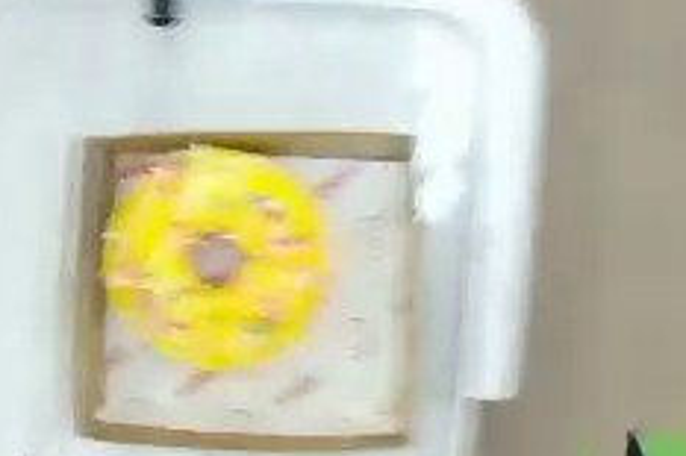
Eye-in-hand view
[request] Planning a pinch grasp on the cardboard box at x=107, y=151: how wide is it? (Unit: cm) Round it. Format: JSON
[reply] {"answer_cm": 14}
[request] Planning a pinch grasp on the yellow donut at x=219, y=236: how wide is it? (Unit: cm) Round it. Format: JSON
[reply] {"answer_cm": 9}
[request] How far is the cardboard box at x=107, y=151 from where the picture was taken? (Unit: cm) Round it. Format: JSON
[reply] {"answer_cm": 44}
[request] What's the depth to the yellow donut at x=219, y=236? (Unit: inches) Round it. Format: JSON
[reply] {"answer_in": 17}
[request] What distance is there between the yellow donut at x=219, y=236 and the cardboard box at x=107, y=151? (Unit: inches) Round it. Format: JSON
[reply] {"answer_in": 2}
